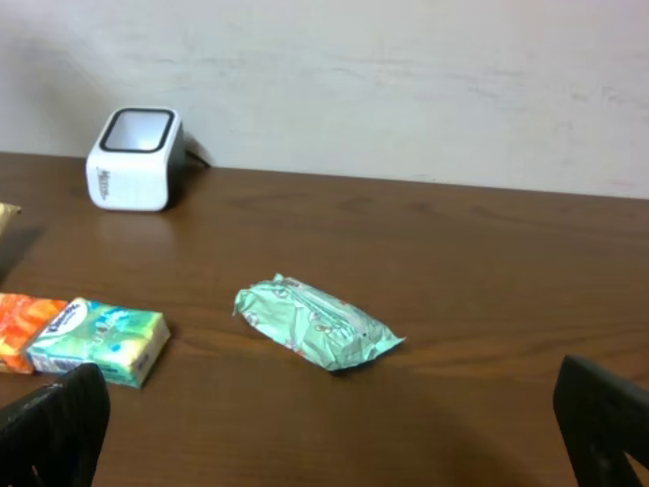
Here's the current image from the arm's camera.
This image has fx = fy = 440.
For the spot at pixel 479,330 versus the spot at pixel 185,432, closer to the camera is the spot at pixel 185,432.
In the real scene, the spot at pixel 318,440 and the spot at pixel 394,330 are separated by 11.4 centimetres, point to point.
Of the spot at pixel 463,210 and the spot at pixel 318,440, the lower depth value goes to the spot at pixel 318,440.
